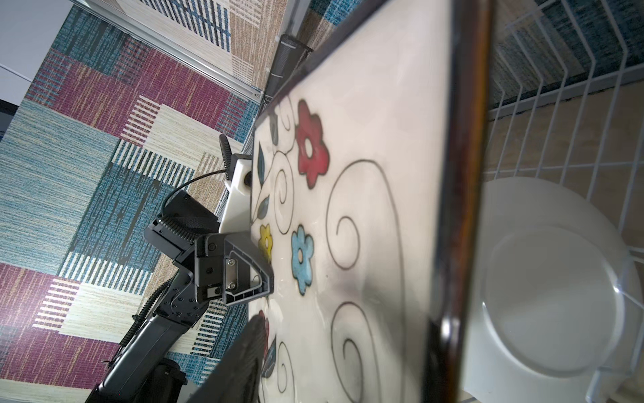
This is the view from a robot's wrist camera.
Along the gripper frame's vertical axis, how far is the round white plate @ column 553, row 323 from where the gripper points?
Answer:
Move the gripper 0.077 metres down.
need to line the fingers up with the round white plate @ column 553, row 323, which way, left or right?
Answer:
My answer: right.
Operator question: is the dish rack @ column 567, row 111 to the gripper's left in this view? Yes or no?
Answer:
no
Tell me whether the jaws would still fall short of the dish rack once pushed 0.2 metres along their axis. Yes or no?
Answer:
yes
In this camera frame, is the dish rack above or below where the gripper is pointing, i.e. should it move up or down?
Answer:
Up in the wrist-cam view.
